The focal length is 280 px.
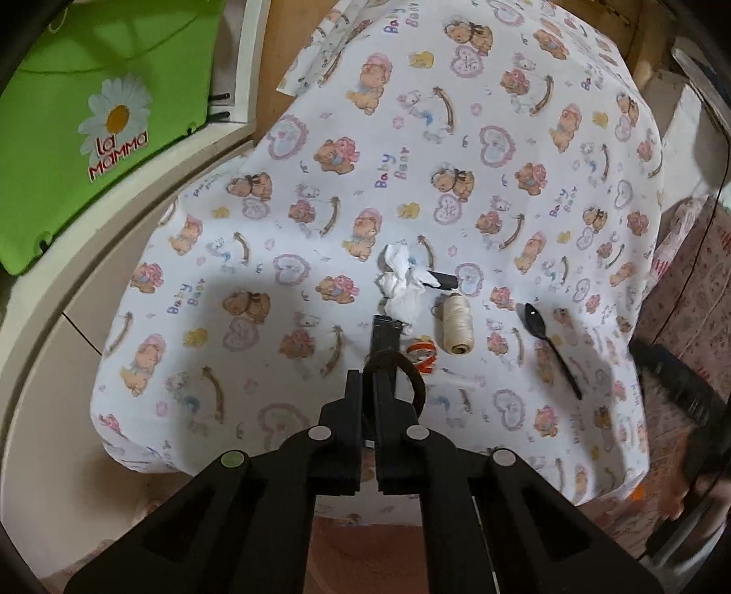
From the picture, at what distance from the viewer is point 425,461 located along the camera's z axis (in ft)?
0.226

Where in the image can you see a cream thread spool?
(457, 327)

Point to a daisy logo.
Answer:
[92,137]

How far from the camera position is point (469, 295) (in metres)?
0.258

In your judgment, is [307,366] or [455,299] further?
[455,299]

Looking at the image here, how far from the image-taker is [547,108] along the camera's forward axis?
0.148m

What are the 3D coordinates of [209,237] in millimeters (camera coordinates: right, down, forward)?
(-144, -63, 228)

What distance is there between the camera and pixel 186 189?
0.691ft

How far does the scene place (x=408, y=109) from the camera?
17.2 centimetres

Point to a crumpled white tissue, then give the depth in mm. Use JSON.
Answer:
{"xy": [402, 283], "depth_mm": 224}

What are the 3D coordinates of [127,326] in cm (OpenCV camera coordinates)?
(-18.0, 1.6, 15.8)

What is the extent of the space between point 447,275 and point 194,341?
0.214 meters

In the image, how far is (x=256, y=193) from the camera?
200mm

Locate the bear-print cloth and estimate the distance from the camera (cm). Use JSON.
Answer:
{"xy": [320, 206], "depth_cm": 22.0}

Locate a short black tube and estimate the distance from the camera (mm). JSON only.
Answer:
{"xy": [443, 280], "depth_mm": 242}

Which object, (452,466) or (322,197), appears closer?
(452,466)

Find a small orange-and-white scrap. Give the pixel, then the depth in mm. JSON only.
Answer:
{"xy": [423, 354], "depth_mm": 193}

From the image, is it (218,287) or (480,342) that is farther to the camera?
(480,342)

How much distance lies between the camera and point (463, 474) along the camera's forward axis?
0.060 m

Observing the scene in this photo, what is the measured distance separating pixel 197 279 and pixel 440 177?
8.54 inches

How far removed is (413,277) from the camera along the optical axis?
8.94 inches

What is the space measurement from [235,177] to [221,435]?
0.590 feet

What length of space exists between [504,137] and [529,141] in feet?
0.077
